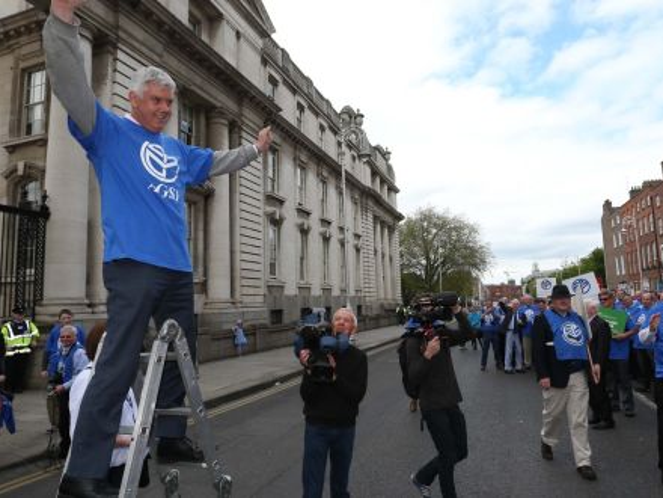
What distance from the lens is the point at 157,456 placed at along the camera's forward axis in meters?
2.62

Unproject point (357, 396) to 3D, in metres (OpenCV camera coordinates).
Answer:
(0.23, 1.24, 4.12)

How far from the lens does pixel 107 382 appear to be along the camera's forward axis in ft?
6.95

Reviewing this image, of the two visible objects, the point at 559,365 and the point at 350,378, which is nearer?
the point at 350,378

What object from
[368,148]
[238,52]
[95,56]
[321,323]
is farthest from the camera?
[368,148]

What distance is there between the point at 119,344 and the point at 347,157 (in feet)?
124

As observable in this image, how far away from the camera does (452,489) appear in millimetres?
4295

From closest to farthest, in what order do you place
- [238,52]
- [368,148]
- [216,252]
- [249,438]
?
[249,438] < [216,252] < [238,52] < [368,148]

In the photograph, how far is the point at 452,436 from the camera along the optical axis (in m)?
4.47

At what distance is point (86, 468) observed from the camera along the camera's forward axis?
2.04 m

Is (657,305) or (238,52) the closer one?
(657,305)

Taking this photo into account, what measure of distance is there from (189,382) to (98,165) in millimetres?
1143

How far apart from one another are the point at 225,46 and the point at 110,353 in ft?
68.9

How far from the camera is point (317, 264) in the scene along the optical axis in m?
30.2

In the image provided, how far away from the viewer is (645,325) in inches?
232

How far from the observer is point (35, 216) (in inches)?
507

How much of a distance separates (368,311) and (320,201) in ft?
41.1

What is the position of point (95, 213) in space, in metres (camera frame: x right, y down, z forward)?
(-6.51, -0.99, 14.08)

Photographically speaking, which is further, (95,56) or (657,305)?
(95,56)

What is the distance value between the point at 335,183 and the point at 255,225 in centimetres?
1440

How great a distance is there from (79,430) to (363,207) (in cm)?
3996

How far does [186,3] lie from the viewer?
18.5 metres

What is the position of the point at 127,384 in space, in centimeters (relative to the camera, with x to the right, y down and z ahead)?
(-87, 58, 217)
